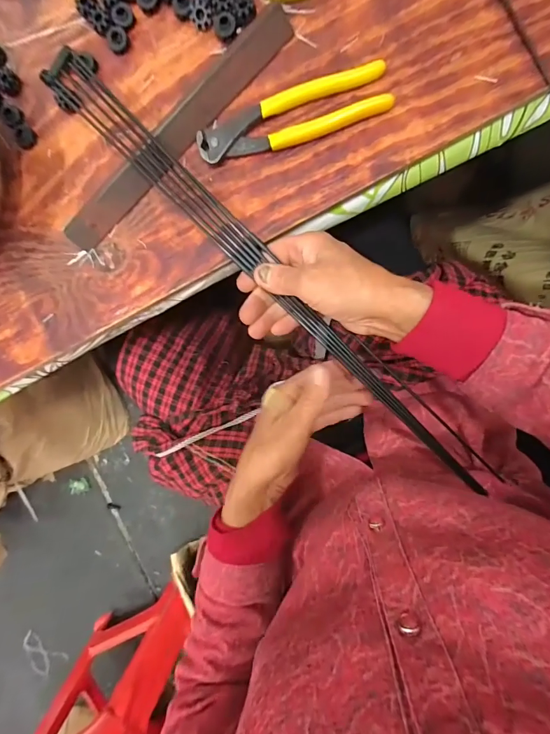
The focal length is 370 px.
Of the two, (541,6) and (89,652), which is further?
(89,652)

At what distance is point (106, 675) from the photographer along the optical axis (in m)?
1.18

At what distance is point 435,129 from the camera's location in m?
0.31

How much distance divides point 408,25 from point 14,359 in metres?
0.47

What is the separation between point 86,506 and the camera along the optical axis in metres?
1.36

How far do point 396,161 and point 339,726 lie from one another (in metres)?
0.39

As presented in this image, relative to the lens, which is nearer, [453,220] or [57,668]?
[453,220]

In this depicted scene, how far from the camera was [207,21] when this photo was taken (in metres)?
0.32

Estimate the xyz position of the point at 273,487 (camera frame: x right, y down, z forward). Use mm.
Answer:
(-1, 107, 326)

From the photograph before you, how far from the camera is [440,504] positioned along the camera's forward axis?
26.3cm

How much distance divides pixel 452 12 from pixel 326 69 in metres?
0.11

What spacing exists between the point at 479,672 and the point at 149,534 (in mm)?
1278

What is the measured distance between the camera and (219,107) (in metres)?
0.32

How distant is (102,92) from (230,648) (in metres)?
0.49

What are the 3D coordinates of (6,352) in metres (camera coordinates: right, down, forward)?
(-0.272, -0.015, 0.372)

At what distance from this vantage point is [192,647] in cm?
32.7

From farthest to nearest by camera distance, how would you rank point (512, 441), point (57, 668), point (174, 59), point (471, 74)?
point (57, 668)
point (512, 441)
point (174, 59)
point (471, 74)

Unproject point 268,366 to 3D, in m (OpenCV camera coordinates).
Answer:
(-0.009, -0.001, 0.541)

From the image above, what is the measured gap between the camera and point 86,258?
1.155 feet

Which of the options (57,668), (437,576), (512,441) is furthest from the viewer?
(57,668)

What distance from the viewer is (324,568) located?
11.59 inches

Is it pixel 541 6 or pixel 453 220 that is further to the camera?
pixel 453 220

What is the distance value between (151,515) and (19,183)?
3.715 feet
